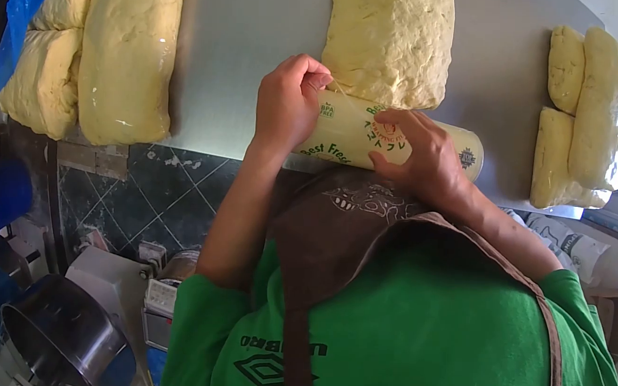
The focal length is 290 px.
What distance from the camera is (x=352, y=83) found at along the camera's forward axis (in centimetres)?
38.3

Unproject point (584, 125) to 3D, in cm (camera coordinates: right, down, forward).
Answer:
(52.7, -11.9, 35.7)

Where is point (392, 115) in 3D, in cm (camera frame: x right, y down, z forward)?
(9.7, -9.1, 32.3)

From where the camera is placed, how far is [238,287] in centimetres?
34.2

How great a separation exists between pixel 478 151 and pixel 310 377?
0.382m

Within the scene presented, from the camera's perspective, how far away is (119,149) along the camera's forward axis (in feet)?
4.188

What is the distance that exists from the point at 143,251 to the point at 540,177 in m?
1.686

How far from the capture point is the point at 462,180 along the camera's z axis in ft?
1.001

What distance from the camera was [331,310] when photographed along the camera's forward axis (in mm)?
198

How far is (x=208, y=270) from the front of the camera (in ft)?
1.136

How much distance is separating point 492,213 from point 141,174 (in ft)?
4.942

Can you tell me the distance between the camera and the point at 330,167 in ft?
1.574

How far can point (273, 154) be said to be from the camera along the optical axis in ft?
1.061

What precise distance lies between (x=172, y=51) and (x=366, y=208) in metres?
0.375

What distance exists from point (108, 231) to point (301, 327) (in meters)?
1.694

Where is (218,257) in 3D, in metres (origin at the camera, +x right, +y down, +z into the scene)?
(-0.114, 0.080, 0.342)

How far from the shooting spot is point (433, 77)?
370 millimetres
